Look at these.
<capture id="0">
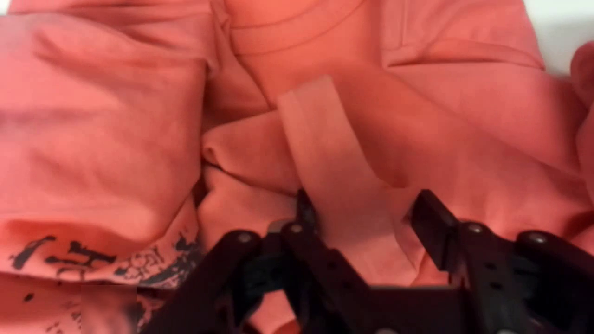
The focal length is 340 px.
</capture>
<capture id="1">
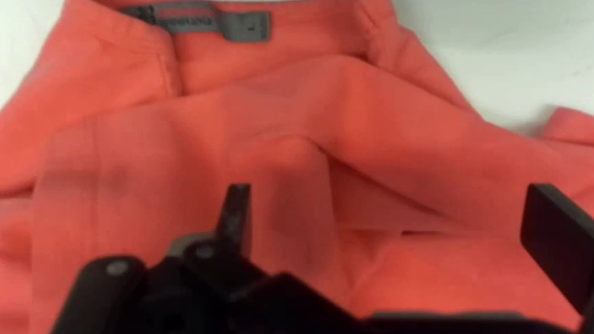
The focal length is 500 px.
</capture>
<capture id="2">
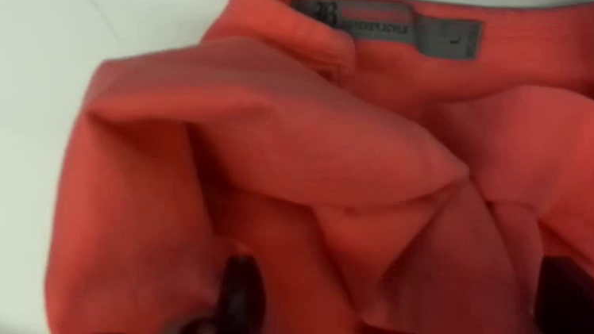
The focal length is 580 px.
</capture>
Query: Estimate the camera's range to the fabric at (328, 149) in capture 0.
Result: ~0.144 m
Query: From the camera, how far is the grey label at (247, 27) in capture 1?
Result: ~0.213 m
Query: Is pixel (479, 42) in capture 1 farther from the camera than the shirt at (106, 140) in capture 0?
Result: Yes
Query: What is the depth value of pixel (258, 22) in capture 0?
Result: ~0.164 m
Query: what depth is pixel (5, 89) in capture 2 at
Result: ~0.239 m
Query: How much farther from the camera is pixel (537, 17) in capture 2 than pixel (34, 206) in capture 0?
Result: 0.072 m
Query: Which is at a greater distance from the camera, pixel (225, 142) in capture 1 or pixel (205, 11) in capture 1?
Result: Pixel (205, 11) in capture 1
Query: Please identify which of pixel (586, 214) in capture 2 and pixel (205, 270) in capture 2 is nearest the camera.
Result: Pixel (205, 270) in capture 2
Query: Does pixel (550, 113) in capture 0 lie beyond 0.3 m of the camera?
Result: No
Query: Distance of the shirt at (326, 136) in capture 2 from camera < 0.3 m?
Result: Yes
